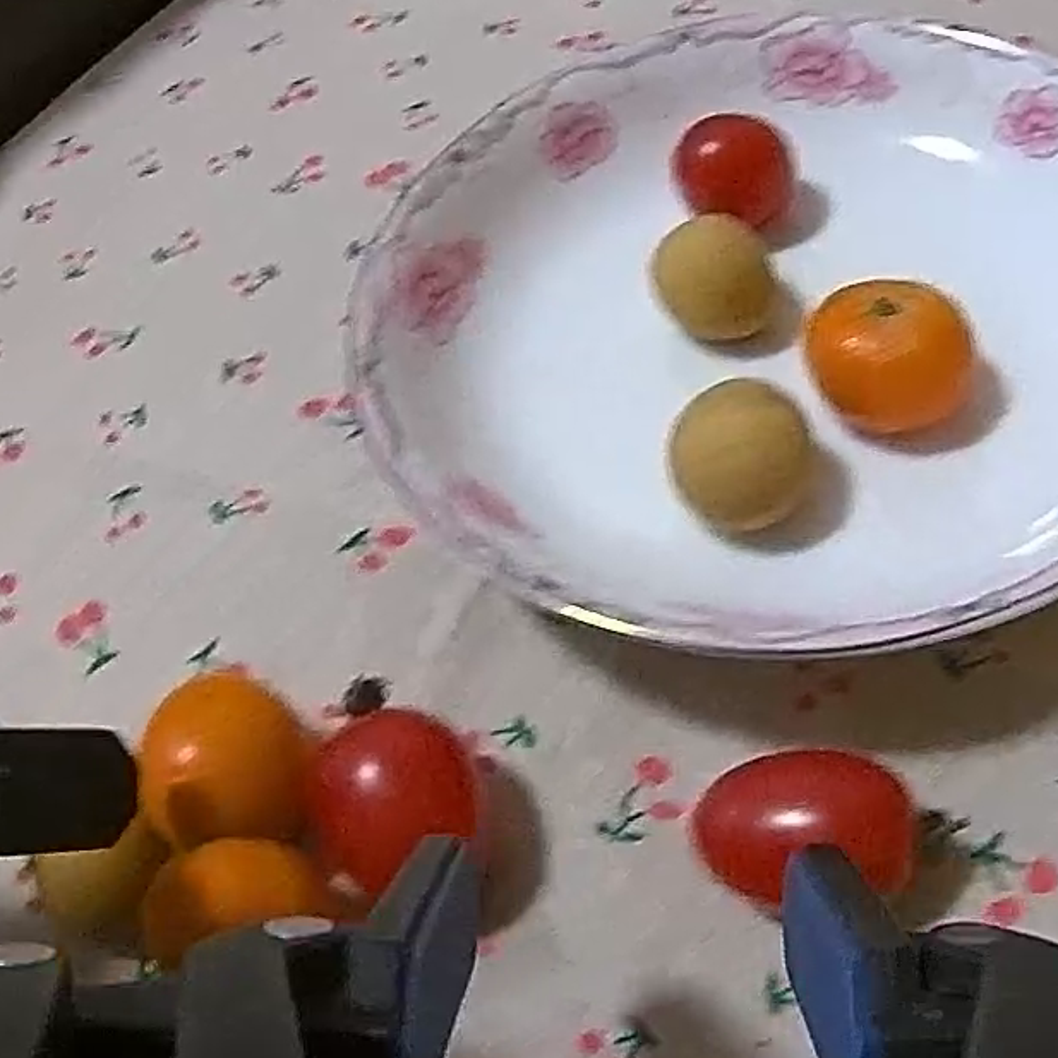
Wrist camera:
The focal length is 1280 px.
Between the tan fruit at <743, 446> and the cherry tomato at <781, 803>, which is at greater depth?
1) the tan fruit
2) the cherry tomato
1) the tan fruit
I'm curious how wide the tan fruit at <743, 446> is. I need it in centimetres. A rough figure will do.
3 cm
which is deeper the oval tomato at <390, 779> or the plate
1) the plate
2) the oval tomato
1) the plate
